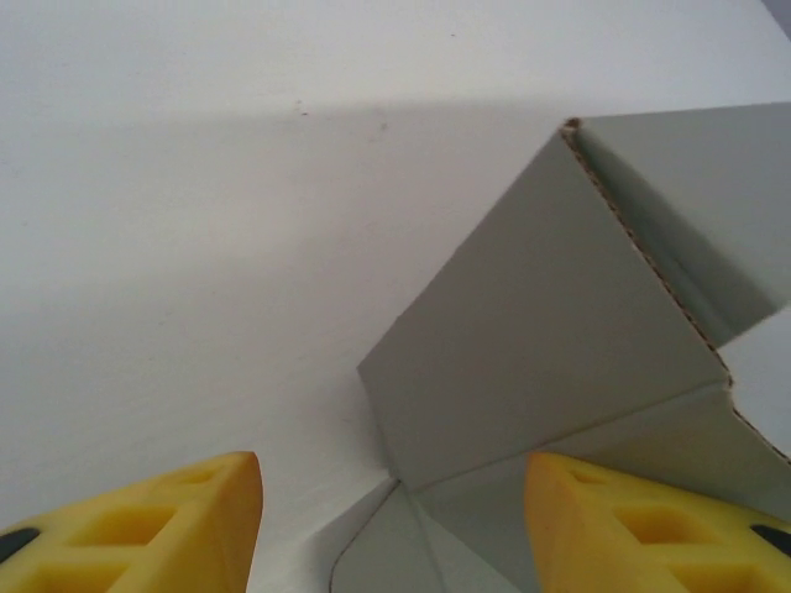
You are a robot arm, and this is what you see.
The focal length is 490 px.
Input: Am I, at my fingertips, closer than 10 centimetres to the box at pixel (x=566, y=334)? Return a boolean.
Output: true
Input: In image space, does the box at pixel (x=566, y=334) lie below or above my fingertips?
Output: above
